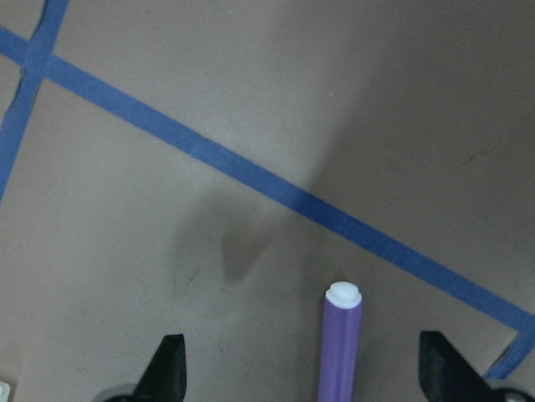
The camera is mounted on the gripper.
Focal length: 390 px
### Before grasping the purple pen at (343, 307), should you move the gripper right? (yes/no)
yes

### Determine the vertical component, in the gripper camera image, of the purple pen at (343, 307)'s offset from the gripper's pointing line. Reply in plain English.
Shift 13 millimeters up to line up.

